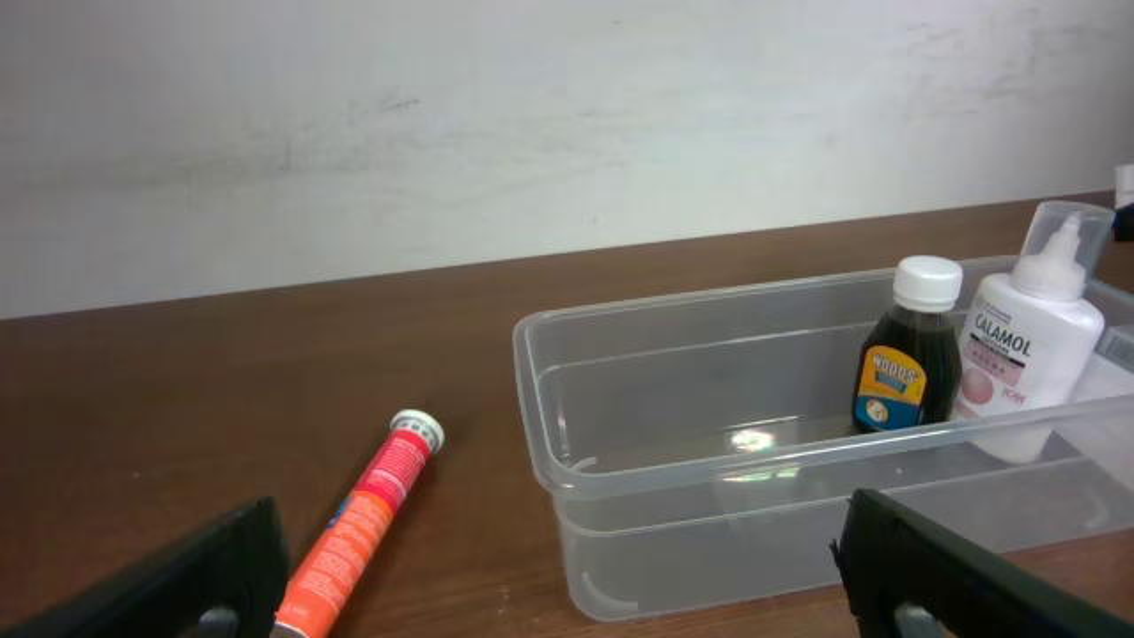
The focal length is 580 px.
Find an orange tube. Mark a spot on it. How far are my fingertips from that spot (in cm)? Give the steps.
Where the fingertips would meet: at (563, 525), depth ≈ 9.5 cm
Orange tube: at (328, 575), depth ≈ 26.4 cm
Ahead = object depth - fingertip depth = 26.4 - 9.5 = 16.9 cm
Right of the fingertips ≈ -11.0 cm
Down from the fingertips ≈ 8.3 cm
Straight-line distance = √(ahead² + right² + down²) = √(16.9² + (-11.0)² + 8.3²) = 21.8 cm
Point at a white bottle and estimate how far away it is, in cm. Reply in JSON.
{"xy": [1033, 325], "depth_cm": 29.8}
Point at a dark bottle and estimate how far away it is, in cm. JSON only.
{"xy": [908, 378], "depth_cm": 31.8}
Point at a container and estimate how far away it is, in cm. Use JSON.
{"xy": [727, 387], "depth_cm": 35.4}
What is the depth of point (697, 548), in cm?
23.9
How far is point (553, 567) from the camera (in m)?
0.290
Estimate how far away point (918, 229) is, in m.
0.653
